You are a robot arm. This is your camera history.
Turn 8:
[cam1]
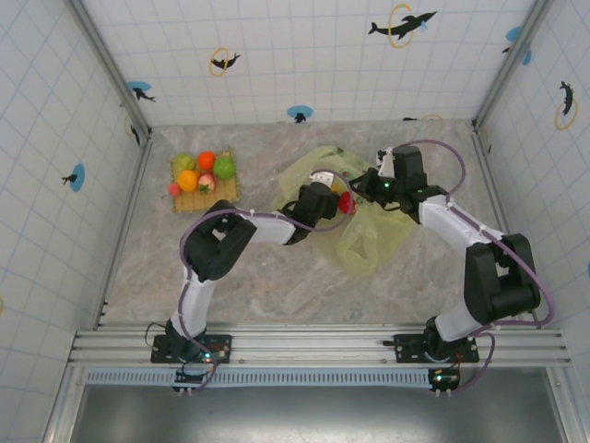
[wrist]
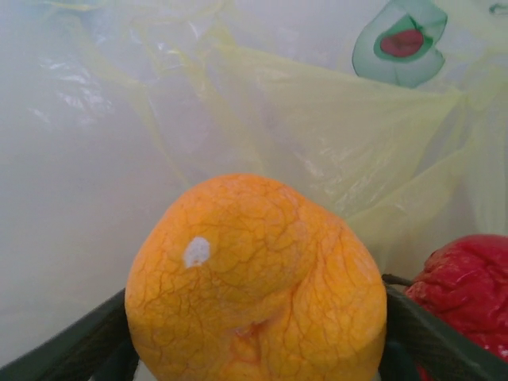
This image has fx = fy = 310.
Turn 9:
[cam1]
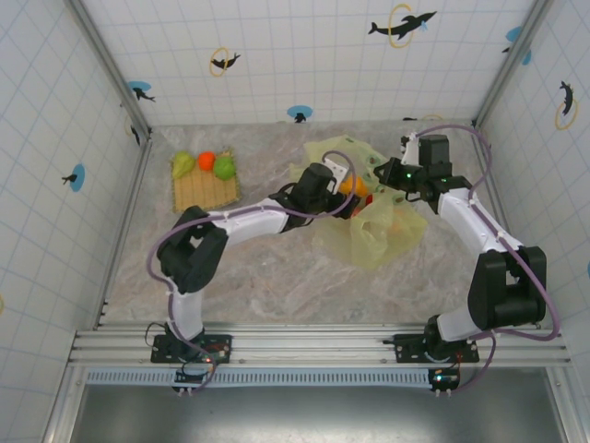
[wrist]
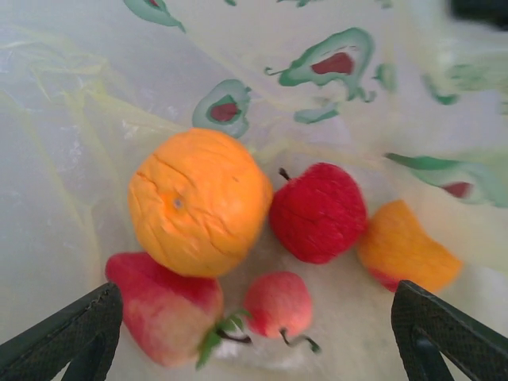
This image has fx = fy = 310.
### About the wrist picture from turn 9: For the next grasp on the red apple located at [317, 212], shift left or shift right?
right

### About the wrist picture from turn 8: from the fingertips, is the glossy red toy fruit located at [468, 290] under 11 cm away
yes

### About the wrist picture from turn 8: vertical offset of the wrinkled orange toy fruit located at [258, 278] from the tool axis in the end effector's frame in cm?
up: 2.2 cm

